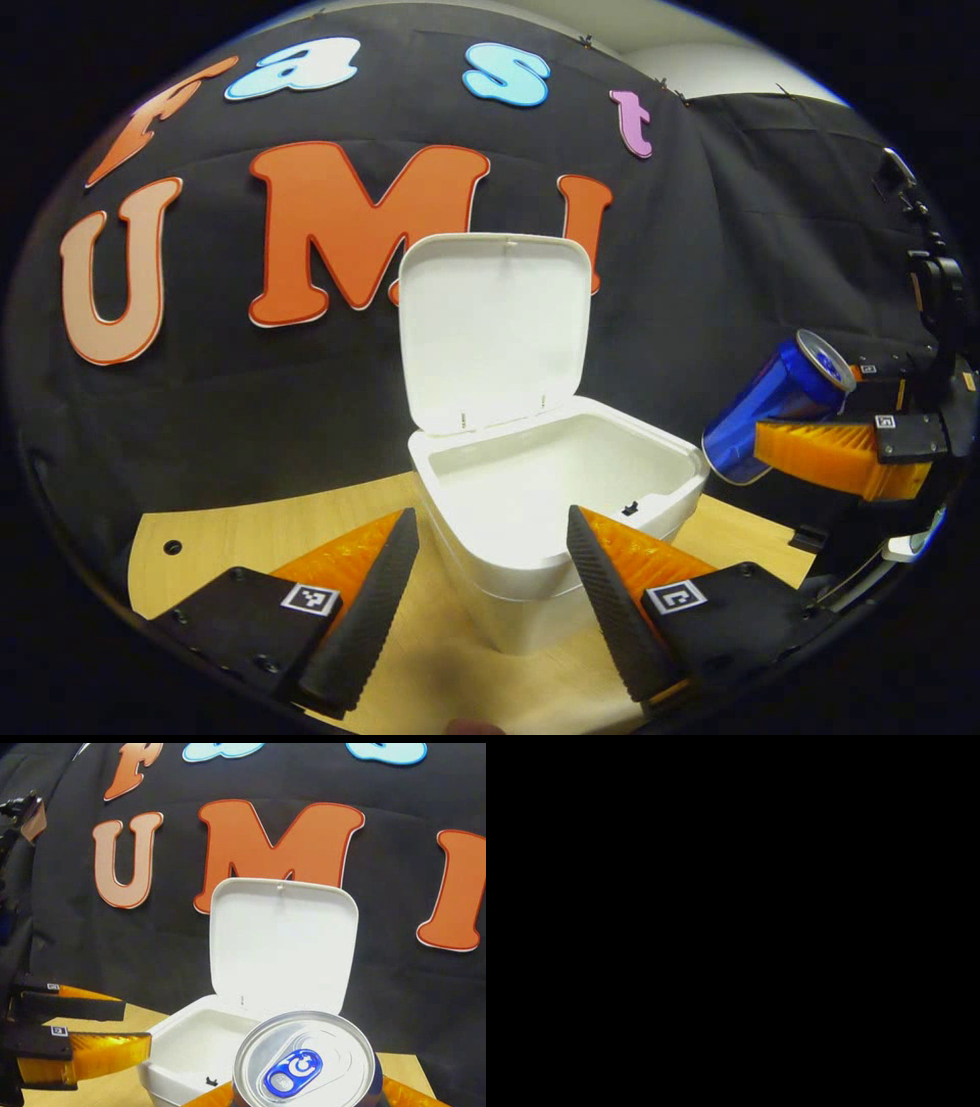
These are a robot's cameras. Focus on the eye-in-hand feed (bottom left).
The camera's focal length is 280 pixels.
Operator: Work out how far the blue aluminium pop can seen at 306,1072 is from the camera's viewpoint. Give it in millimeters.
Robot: Approximately 94 millimeters
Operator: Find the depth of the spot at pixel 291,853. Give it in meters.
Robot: Approximately 0.524 meters
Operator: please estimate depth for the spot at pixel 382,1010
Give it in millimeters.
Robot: Approximately 554 millimeters
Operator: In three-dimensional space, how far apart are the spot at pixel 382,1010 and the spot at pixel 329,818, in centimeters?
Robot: Approximately 51.3 centimeters
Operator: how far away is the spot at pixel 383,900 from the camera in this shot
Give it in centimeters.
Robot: Approximately 49.1 centimeters
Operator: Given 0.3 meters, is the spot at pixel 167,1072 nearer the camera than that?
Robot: Yes
